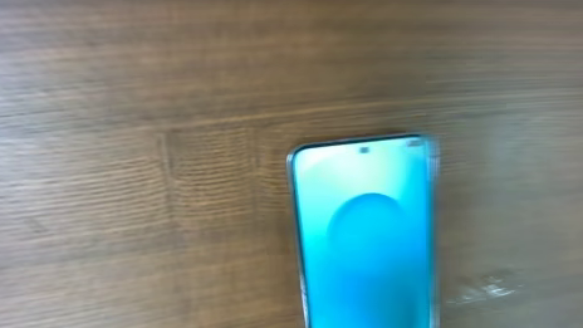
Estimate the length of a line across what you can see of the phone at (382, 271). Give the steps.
Actual size ≈ 7.0 cm
Edges: (301, 280), (433, 266)
Apparent size = √((433 − 301)² + (280 − 266)²) = 133 px
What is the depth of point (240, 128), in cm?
17.6
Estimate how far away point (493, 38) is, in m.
0.202
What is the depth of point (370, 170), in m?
0.191
